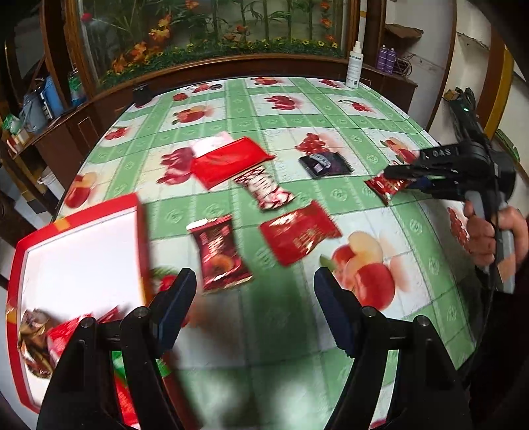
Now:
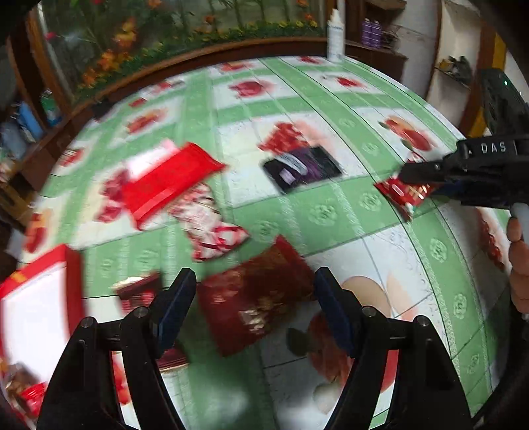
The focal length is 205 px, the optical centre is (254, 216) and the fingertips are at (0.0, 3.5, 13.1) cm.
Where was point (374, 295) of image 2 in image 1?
[371, 244]
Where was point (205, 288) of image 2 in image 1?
[267, 226]
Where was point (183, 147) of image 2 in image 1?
[240, 139]
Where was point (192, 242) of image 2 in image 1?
[256, 199]
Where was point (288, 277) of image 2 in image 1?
[320, 224]
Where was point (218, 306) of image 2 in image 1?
[277, 235]
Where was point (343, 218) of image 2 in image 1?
[351, 198]
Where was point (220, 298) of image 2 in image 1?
[278, 231]
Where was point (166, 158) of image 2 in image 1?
[227, 144]
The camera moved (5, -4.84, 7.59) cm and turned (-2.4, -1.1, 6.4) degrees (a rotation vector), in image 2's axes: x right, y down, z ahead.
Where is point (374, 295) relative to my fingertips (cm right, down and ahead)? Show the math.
Match in image 1: (371, 244)
Lens distortion: too large to triangulate
Estimated depth ≈ 11.7 cm
Right of the camera ≈ 8.3 cm
Down from the camera ≈ 5.5 cm
Offset = (right, down, depth) - fingertips = (8.3, 5.5, 11.7) - (0.0, 3.5, 13.1) = (8.3, 2.0, -1.4) cm
Is that point where the fingertips would close? no
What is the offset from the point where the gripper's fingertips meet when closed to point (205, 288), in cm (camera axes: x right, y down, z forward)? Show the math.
Match in image 1: (267, 226)
Lens distortion: too large to triangulate
Estimated depth ≈ 12.6 cm
Right of the camera ≈ -3.2 cm
Down from the camera ≈ 4.7 cm
Offset = (right, down, depth) - fingertips = (-3.2, 4.7, 12.6) - (0.0, 3.5, 13.1) = (-3.2, 1.2, -0.5) cm
Is that point where the fingertips would close? maybe
